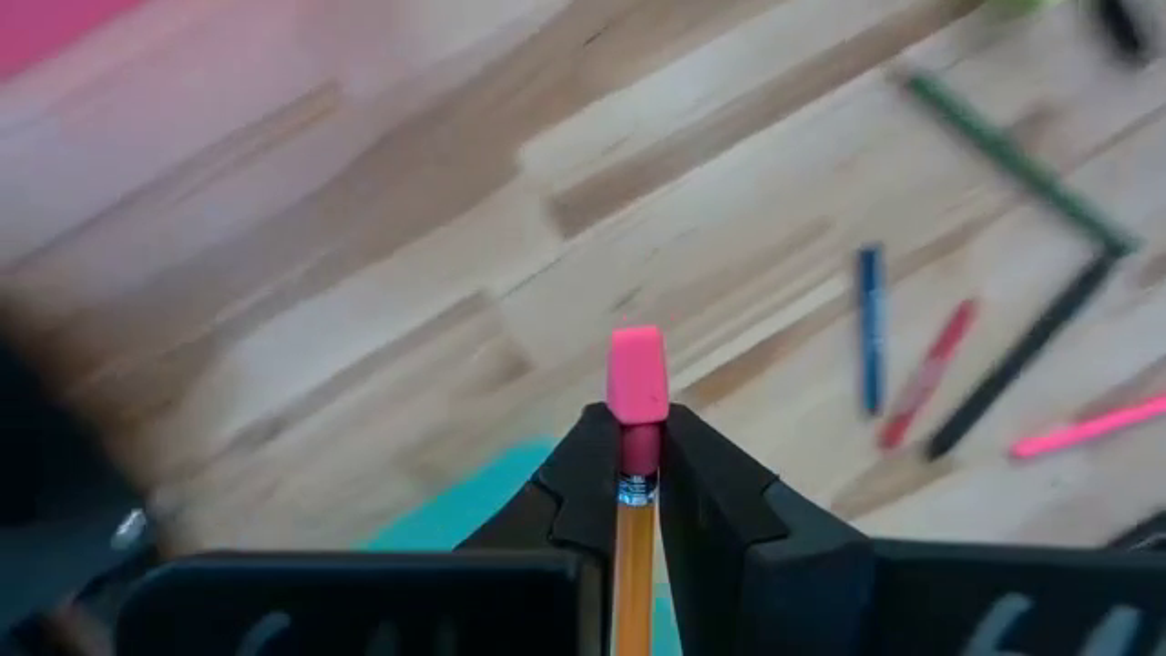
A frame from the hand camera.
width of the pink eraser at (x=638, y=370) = 1.0 cm
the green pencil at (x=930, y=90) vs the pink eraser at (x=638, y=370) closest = The pink eraser
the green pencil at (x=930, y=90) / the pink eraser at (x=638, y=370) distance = 26.0 cm
